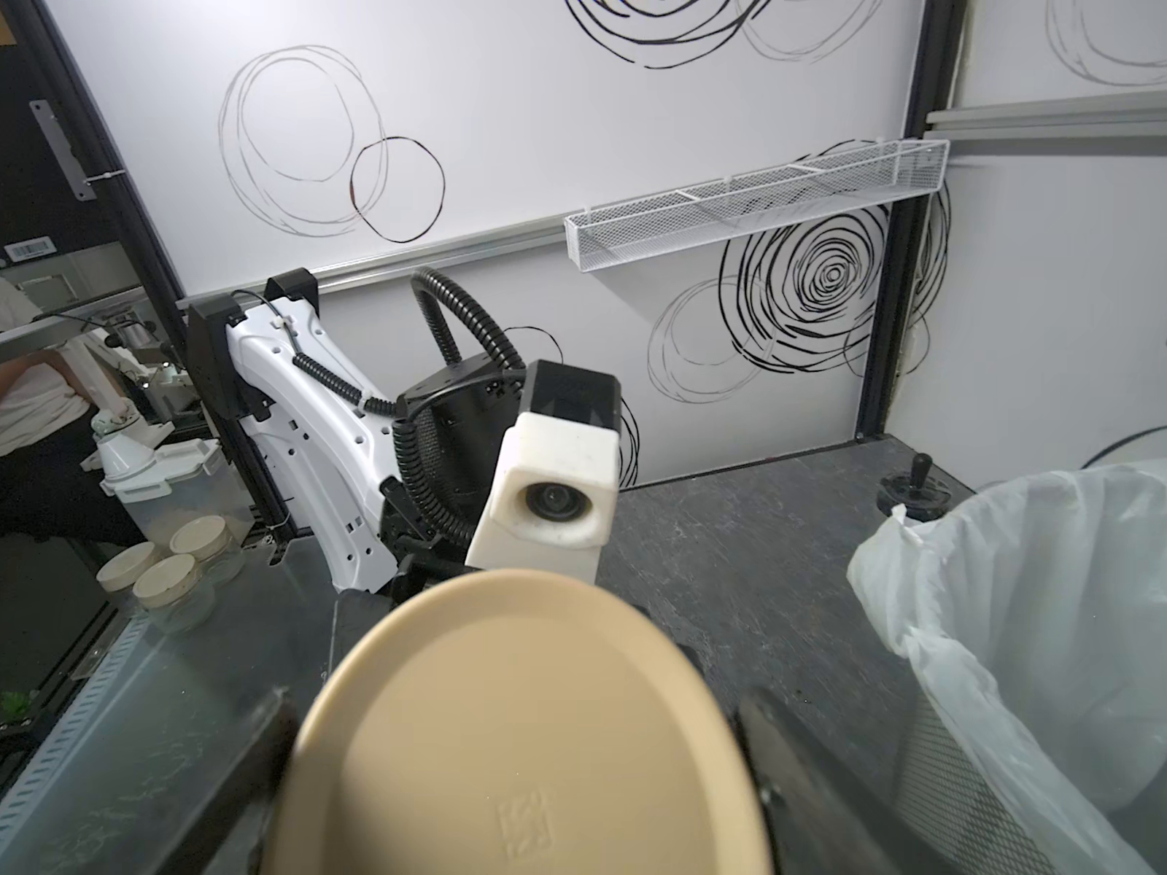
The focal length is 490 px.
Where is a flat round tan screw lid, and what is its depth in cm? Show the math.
Position in the image: (513, 726)
Endpoints: (304, 721), (727, 721)
Size in pixels = 727 - 304 = 423 px
Physical size ≈ 6.9 cm
Depth = focal length · physical size / size in pixels = 490 · 6.9 / 423 = 8.0 cm
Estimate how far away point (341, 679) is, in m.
0.082
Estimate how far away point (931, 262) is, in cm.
69.0
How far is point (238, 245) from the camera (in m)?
0.652
